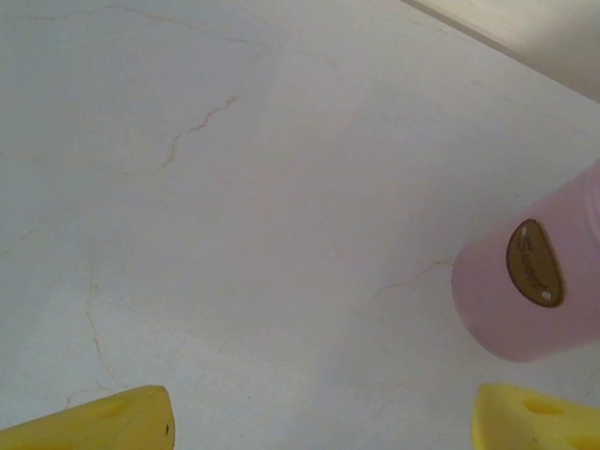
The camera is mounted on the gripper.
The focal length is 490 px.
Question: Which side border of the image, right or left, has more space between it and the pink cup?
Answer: left

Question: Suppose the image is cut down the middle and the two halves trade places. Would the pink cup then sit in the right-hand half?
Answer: no

